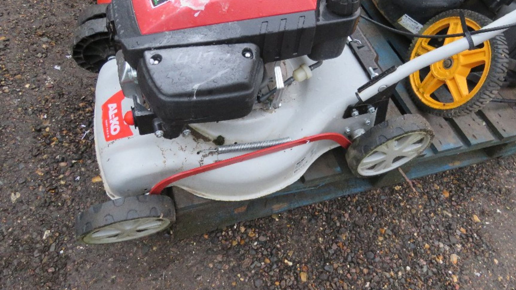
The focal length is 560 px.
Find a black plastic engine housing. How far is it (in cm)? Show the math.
Pixel: (201, 81)
Opposite edges: (140, 86), (262, 78)
Apparent size = √((262 − 140)² + (86 − 78)²) = 122 px
Actual size ≈ 17.3 cm
Distance = focal length × actual size ÷ apparent size = 560 × 17.3 ÷ 122 = 79.4 cm
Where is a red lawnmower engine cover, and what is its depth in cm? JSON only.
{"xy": [227, 23], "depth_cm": 83.1}
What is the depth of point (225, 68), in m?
0.80
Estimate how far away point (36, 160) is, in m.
1.25
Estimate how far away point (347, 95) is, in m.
1.08
